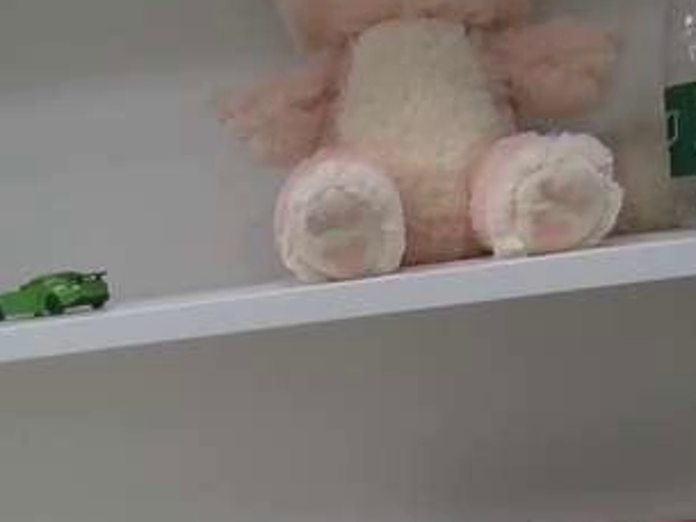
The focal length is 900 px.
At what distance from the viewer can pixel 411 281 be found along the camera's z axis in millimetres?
455

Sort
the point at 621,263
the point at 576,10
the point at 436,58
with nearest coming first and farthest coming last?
the point at 621,263, the point at 436,58, the point at 576,10

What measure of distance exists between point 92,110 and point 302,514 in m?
0.354

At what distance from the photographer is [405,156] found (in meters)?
0.541

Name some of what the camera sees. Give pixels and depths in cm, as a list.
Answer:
- green toy car [49,295]: 53.4 cm

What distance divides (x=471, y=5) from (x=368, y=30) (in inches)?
2.53

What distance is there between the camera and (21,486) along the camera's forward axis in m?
0.726

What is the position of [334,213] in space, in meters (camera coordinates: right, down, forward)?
(-0.007, -0.024, 0.470)

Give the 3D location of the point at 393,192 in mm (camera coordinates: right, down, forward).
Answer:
(24, -35, 479)

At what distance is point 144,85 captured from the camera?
0.705 meters

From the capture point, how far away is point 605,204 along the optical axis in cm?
47.2

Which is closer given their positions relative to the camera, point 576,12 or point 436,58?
point 436,58

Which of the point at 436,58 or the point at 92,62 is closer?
the point at 436,58

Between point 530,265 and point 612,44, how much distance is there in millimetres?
187

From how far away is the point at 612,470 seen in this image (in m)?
0.685

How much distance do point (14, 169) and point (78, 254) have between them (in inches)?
3.17

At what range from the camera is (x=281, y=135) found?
568mm

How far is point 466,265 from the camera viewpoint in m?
0.465
